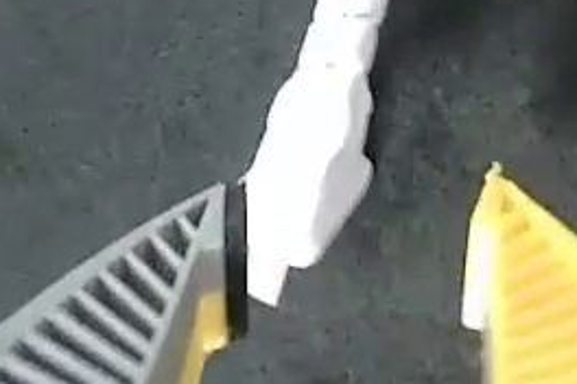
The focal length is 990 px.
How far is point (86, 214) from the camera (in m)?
0.177
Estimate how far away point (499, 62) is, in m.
0.143
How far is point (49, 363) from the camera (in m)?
0.098
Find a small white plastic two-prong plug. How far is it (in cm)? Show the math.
Pixel: (311, 171)
Edge pixels: (267, 117), (363, 152)
Apparent size = √((363 - 267)² + (152 - 117)²) = 102 px
True size ≈ 1.5 cm
Distance from the camera = focal length × true size / apparent size = 990 × 1.5 / 102 = 14.6 cm
